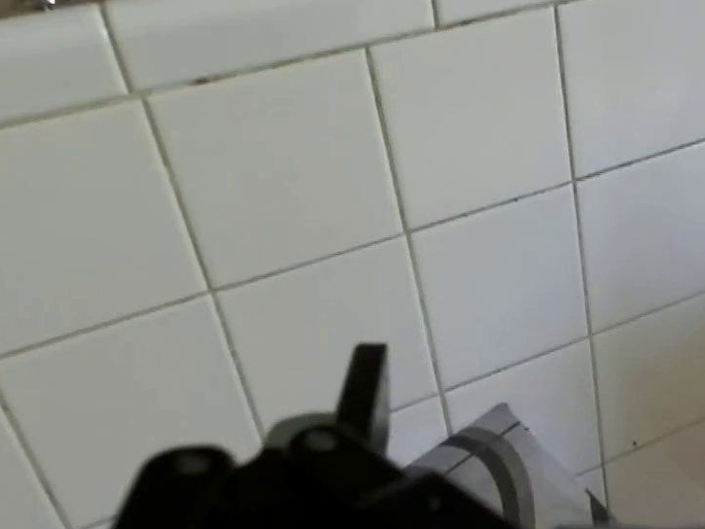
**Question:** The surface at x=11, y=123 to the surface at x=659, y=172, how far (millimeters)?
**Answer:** ~361 mm.

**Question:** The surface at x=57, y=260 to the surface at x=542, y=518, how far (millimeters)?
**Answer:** ~277 mm.

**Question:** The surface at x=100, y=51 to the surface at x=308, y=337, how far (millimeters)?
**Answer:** ~177 mm.

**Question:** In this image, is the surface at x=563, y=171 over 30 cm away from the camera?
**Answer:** Yep.

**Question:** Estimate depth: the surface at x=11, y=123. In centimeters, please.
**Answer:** ~34.2 cm.

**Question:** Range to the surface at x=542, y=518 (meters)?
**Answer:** ~0.368 m.

